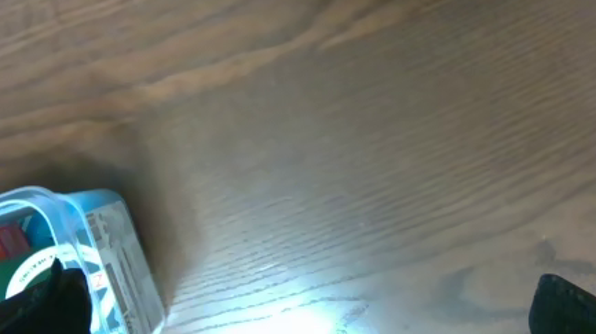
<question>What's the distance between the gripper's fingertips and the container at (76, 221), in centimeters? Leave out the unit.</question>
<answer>20.5</answer>
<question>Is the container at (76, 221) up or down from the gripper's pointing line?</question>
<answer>down</answer>
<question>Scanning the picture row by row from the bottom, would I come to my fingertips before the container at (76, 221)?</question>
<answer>yes</answer>
